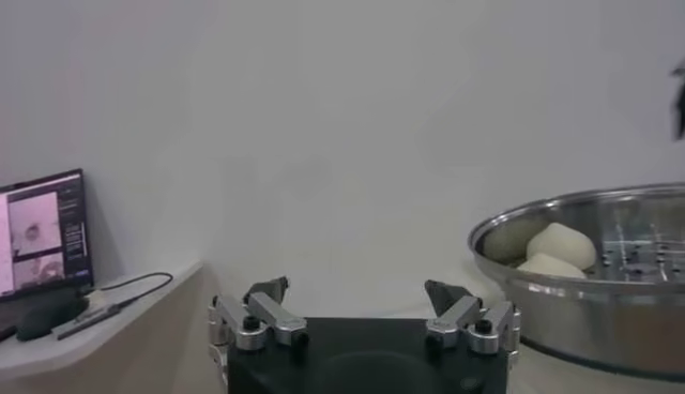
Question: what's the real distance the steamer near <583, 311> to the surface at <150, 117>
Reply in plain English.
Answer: In the real scene, the steamer near <583, 311> and the surface at <150, 117> are separated by 80.8 cm, point to point.

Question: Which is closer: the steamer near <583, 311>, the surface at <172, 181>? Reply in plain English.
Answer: From the camera's viewpoint, the closer of the steamer near <583, 311> and the surface at <172, 181> is the steamer near <583, 311>.

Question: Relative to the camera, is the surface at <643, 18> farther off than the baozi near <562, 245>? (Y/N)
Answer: Y

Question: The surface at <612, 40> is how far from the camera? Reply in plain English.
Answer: Measured from the camera, the surface at <612, 40> is 64.2 cm away.

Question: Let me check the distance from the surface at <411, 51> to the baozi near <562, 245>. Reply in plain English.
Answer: A straight line from the surface at <411, 51> to the baozi near <562, 245> would be 44.7 cm long.

